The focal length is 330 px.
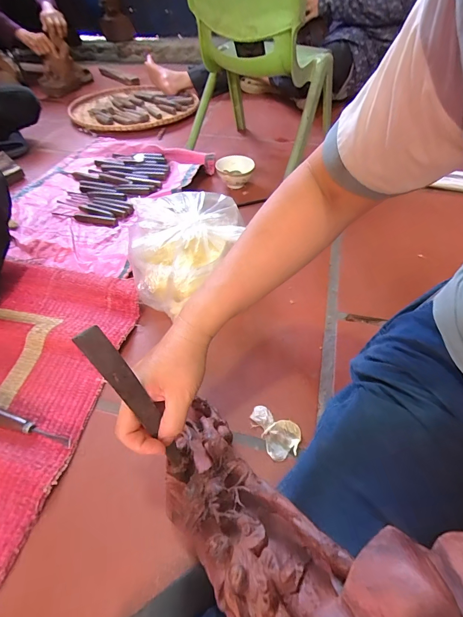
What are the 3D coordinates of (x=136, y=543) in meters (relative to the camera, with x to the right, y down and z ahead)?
(-0.116, 0.286, 0.403)

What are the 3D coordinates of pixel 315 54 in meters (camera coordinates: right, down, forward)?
(0.210, -0.637, 0.830)

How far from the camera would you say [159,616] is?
33.1 cm

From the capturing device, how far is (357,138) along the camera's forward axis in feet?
0.844

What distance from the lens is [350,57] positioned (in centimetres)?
115.1

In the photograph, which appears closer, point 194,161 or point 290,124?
point 194,161

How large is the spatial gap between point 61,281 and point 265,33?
683 mm

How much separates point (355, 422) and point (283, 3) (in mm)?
832

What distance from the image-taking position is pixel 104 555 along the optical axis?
393 millimetres

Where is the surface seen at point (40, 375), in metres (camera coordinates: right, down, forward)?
(-0.311, 0.109, 0.539)

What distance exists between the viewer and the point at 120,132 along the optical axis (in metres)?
1.152

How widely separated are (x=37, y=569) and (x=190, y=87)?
156.8 centimetres

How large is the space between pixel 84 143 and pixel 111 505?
1.093 m

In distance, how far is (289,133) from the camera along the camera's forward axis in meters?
1.123

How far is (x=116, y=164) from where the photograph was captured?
3.298ft

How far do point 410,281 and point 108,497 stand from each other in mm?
697

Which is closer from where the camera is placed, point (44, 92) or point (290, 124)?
point (290, 124)

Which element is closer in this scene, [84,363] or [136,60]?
[84,363]

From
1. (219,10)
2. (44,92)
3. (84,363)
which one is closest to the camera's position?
(84,363)

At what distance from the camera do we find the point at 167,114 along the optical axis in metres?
1.230

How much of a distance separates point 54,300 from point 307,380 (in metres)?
0.495

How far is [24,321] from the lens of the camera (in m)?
0.606

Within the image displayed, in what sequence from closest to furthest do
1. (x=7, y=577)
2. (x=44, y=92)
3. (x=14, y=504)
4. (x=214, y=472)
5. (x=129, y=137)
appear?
(x=214, y=472) < (x=7, y=577) < (x=14, y=504) < (x=129, y=137) < (x=44, y=92)
